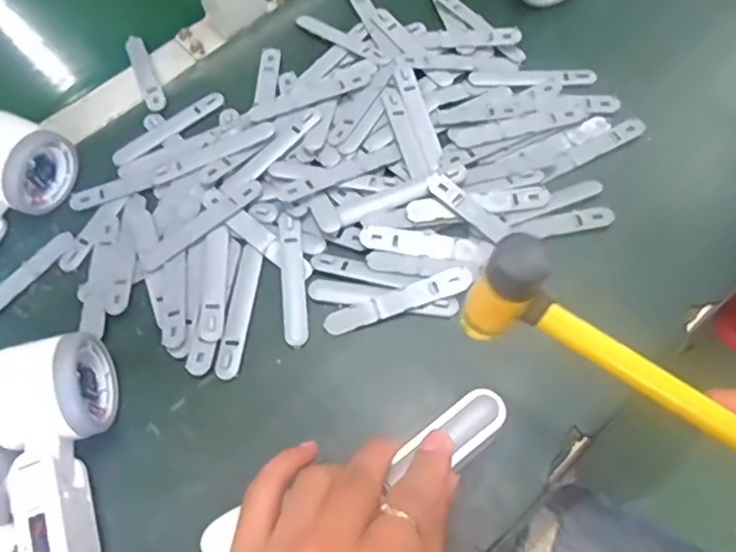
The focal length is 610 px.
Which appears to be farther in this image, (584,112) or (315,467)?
(584,112)

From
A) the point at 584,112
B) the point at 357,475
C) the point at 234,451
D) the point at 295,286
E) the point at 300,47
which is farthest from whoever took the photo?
the point at 300,47

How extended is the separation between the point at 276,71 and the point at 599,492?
0.410 meters

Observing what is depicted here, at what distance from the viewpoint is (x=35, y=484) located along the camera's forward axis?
0.310 metres

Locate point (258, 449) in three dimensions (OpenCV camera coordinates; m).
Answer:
(-0.063, 0.099, 0.348)

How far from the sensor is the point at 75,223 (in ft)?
1.401

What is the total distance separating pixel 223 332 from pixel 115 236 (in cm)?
11.0

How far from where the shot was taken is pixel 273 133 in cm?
43.2

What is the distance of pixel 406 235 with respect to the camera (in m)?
0.399

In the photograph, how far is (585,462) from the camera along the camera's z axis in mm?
475

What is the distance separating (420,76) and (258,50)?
13.4 cm

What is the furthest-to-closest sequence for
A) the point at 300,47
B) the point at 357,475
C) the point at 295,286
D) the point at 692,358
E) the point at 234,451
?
the point at 692,358 > the point at 300,47 > the point at 295,286 > the point at 234,451 > the point at 357,475

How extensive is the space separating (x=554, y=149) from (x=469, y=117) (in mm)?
65

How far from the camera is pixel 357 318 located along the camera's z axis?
15.01 inches

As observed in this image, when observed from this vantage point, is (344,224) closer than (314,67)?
Yes

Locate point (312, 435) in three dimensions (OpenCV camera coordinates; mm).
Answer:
(-32, 93, 353)

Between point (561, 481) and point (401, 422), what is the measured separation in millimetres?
95

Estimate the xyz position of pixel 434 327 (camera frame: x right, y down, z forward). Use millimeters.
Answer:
(41, 32, 376)

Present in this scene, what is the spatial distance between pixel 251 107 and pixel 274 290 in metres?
0.150

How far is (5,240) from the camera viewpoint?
42.7 centimetres

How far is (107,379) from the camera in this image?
1.206ft

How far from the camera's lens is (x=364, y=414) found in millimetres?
360

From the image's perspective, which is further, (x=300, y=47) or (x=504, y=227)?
(x=300, y=47)
